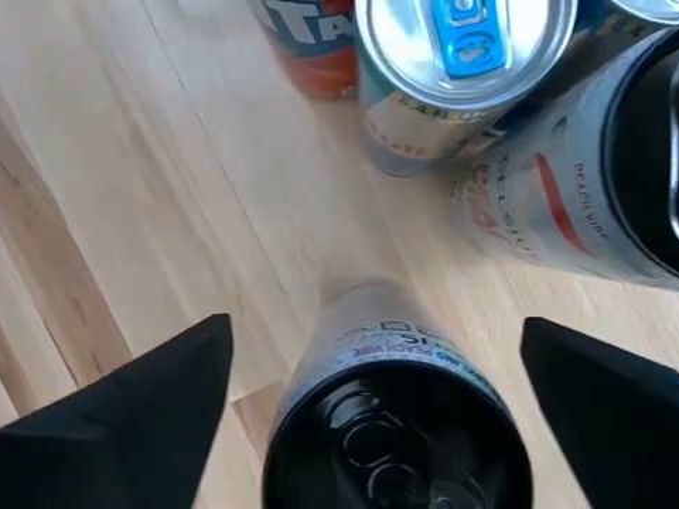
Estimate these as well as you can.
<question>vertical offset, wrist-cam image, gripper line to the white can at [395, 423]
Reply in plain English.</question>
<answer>Move 0.4 inches down.</answer>
